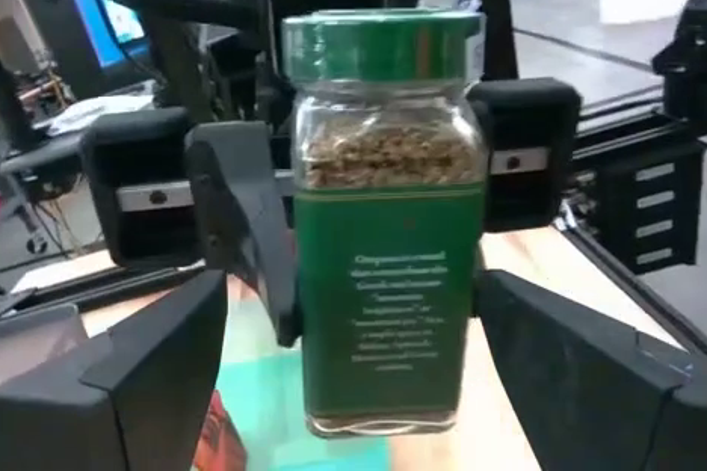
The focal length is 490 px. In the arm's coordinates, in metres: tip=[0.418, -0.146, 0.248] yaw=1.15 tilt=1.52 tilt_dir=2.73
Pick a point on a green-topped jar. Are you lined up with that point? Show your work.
Green-topped jar: pixel (389, 144)
Where the gripper would land, going straight down: (378, 375)
Offset right in the image ≈ 0.014 m
Offset up in the image ≈ 0.006 m
Image right, in the arm's axes = (cos(yaw), sin(yaw)) = (cos(1.15), sin(1.15)) = (0.408, 0.913)
Image up, in the arm's axes = (-sin(yaw), cos(yaw)) = (-0.913, 0.408)
Move = offset right * image right + offset up * image up = 0.014 * (0.408, 0.913) + 0.006 * (-0.913, 0.408) = (0.000, 0.015) m
Target = tip + move = (0.418, -0.146) + (0.000, 0.015) = (0.418, -0.131) m
Distance to move = sqrt(0.000^2 + 0.015^2) = 0.015 m
Lined up (within 0.02 m)? 0.015 < 0.02, so yes
